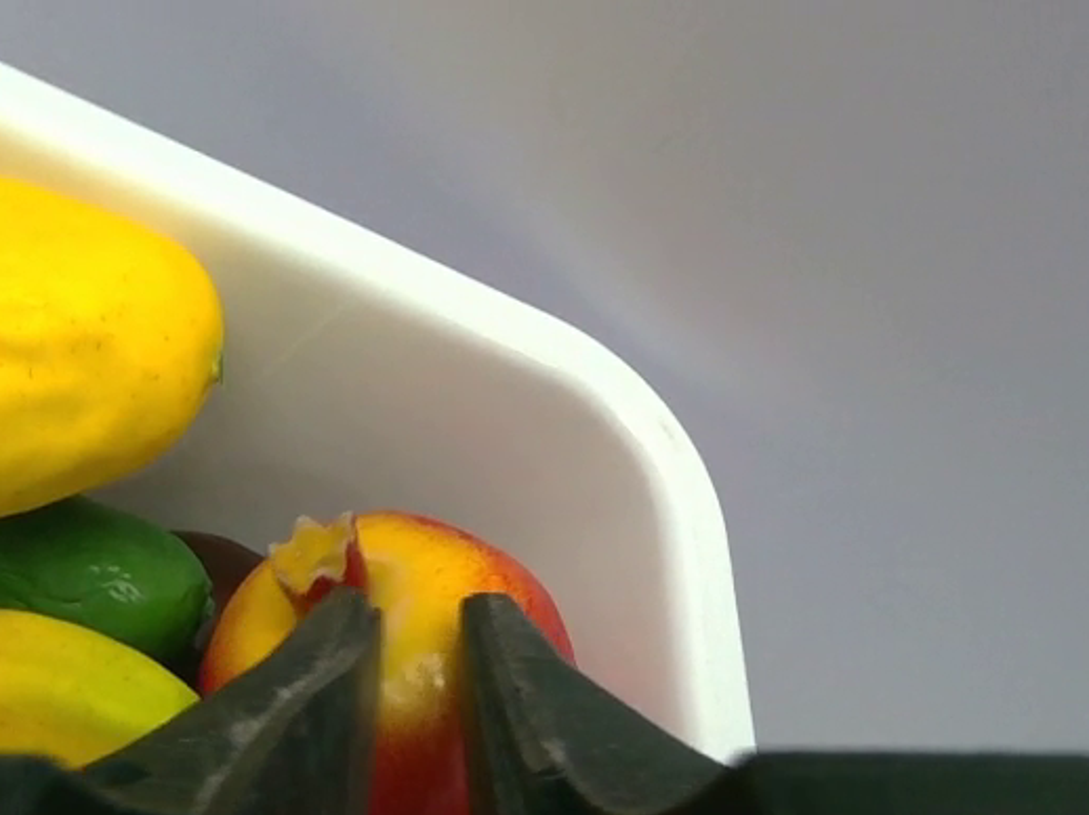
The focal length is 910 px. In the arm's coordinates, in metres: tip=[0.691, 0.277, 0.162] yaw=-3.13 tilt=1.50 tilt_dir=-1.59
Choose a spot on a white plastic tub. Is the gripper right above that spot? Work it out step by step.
White plastic tub: pixel (417, 398)
Going straight down, the gripper lands at: (417, 608)
Gap right in the image ≈ 0.006 m
Gap up in the image ≈ 0.056 m
Image right, in the arm's axes = (cos(yaw), sin(yaw)) = (cos(-3.13), sin(-3.13)) = (-1.000, -0.012)
Image up, in the arm's axes = (-sin(yaw), cos(yaw)) = (0.012, -1.000)
Move = gap right · image right + gap up · image up = 0.006 · (-1.000, -0.012) + 0.056 · (0.012, -1.000) = (-0.005, -0.056) m
Target = tip + move = (0.691, 0.277) + (-0.005, -0.056) = (0.686, 0.221) m
Distance to move = √((-0.005)² + (-0.056)²) = 0.056 m
Lined up (within 0.02 m)? 0.056 ≥ 0.02, so no
